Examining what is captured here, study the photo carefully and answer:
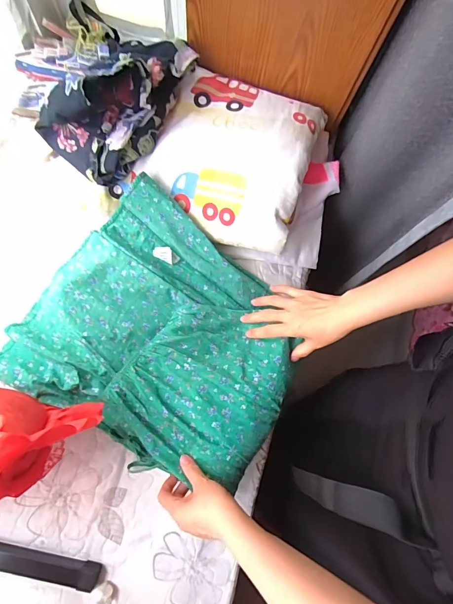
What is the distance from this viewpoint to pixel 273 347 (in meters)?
0.563

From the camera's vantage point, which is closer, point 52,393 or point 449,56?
point 449,56

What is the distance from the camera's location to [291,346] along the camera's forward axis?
58.0cm

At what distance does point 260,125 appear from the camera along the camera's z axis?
589 mm

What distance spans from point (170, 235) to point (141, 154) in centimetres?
13.1

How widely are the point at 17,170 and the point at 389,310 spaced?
649 millimetres

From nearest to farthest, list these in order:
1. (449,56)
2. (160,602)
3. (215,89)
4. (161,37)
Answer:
(449,56), (160,602), (215,89), (161,37)

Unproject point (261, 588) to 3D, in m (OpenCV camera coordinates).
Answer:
(0.035, 0.282, 0.362)

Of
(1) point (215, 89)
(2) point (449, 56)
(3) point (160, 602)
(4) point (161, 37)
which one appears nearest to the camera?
(2) point (449, 56)

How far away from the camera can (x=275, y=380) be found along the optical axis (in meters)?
0.543

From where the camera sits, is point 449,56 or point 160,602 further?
point 160,602

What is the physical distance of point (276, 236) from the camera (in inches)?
22.58

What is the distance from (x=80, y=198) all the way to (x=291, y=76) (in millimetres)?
419

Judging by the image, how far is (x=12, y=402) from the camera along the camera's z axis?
1.421ft

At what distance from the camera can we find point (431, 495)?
11.08 inches

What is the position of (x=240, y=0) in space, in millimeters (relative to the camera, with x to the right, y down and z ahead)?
(20, -427, 522)

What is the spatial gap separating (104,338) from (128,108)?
36.1 cm

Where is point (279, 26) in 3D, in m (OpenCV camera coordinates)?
(0.079, -0.411, 0.551)

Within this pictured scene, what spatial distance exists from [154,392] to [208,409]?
0.263 ft

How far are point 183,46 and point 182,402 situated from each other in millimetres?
545

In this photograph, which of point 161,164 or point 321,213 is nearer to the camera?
point 161,164

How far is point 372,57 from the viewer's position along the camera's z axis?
1.865ft

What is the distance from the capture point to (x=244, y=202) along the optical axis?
1.846 ft
